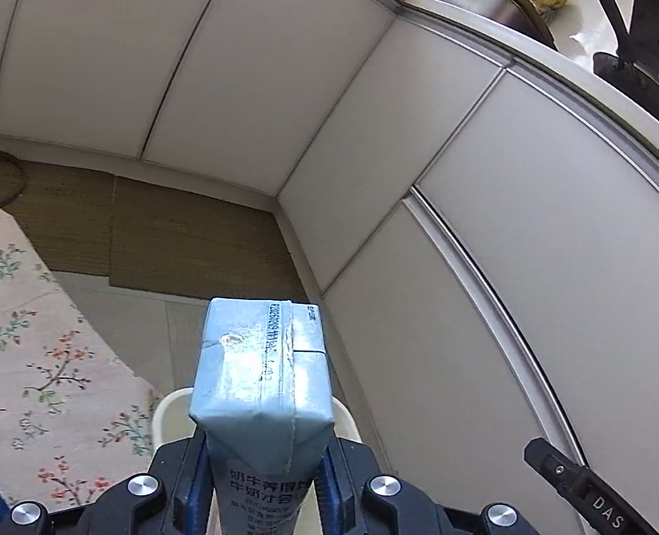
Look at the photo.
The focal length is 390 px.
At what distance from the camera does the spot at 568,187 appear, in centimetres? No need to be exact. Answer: 49 cm.
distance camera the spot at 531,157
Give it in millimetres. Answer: 541 mm.
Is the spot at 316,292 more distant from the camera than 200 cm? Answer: Nope.
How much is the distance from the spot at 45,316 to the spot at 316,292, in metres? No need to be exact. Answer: 0.72 m.
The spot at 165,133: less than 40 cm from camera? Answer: Nope.
